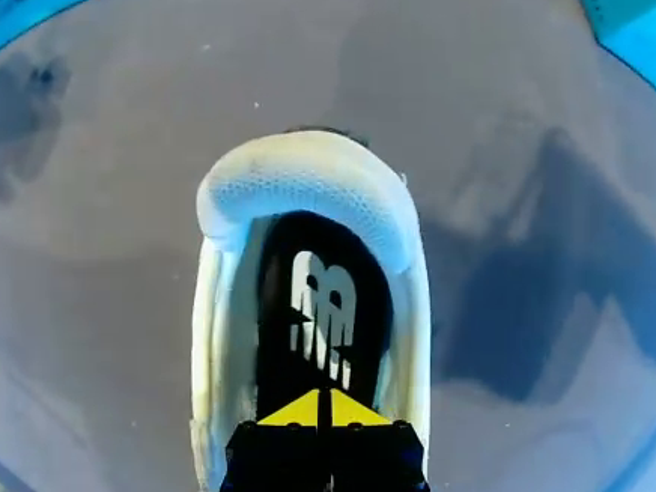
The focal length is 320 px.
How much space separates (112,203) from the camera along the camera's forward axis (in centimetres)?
16.7

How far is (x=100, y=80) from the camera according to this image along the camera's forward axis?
0.17m

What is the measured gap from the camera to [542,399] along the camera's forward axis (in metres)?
0.17

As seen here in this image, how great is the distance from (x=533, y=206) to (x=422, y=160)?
8.1 cm

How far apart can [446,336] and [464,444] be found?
0.09 meters

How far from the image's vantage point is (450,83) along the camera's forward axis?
16.9 centimetres

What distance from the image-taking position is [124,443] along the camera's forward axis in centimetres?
17.0

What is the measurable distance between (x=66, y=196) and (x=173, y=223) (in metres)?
0.10

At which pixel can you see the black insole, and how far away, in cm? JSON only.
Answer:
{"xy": [321, 313], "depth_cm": 13.4}

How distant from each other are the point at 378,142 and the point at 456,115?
2.13 inches

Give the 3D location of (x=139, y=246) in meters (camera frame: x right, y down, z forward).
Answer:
(-0.114, -0.002, 0.168)

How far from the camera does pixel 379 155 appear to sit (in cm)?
16.9

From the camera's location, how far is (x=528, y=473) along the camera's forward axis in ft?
0.57

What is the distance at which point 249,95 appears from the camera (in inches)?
6.59

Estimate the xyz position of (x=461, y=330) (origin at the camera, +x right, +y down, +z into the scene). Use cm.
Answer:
(7.9, 4.9, 17.1)
